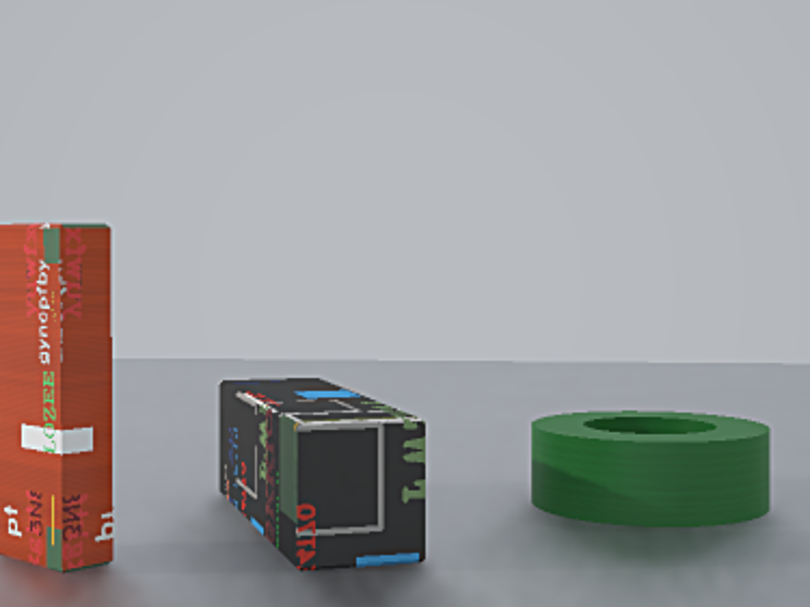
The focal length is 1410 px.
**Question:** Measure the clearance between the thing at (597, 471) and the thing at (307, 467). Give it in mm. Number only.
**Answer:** 43

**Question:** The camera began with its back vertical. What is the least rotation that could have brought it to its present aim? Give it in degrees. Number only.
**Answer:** 3

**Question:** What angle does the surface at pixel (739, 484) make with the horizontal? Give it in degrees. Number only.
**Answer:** 90

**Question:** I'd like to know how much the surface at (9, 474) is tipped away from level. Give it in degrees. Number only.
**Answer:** 90

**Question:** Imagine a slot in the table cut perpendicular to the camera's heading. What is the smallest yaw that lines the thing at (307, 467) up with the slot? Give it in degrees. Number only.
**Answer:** 73

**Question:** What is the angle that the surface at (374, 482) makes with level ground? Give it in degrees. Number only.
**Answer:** 90

